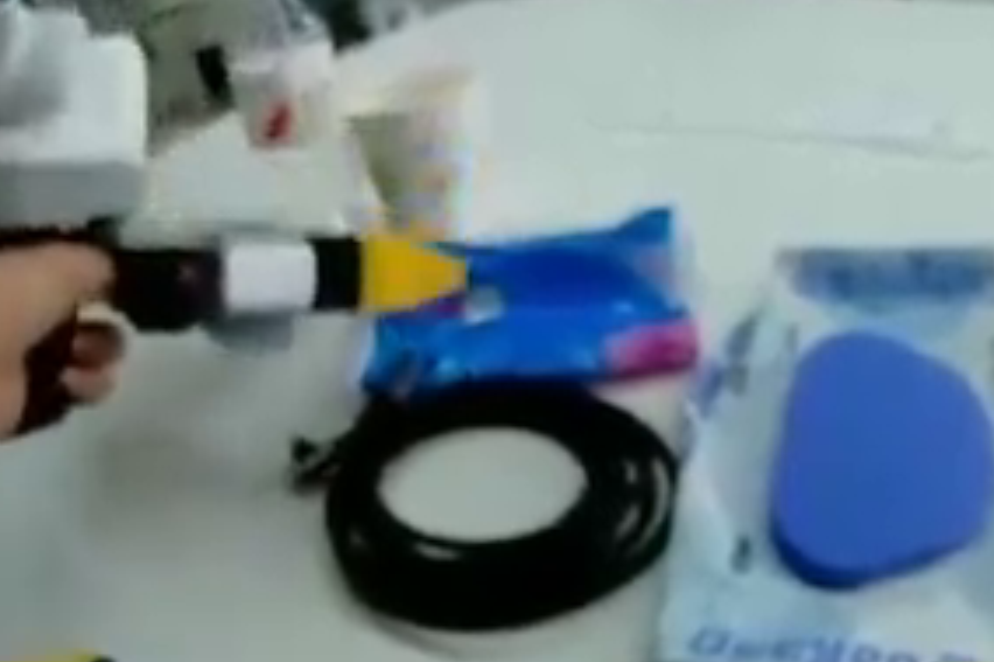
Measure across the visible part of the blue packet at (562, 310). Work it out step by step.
True span ≈ 12.6 cm
Endpoints: (372, 344), (682, 290)
Span in the image = √((682 − 372)² + (344 − 290)²) = 315 px
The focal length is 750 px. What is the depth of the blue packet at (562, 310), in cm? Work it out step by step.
Depth = focal length × true span / span in the image = 750 × 12.6 / 315 = 30.0 cm
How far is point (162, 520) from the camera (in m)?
0.258
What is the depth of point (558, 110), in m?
0.558
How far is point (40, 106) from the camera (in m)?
0.188
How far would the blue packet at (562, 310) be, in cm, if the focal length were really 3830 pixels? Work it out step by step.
Depth = focal length × true span / span in the image = 3830 × 12.6 / 315 = 153.2 cm
